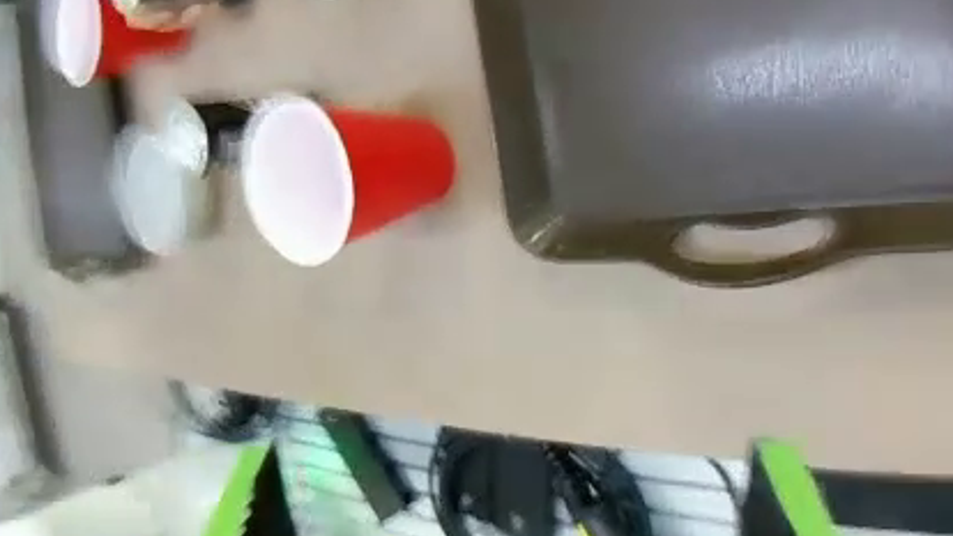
Q1. Gust hitting the red cup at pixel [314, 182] on its centre-facing side: would it move left or right in the photo? Format: JSON
A1. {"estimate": "left"}

Q2. Which border of the image, right or left, is farther from the red cup? Format: JSON
A2. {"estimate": "right"}

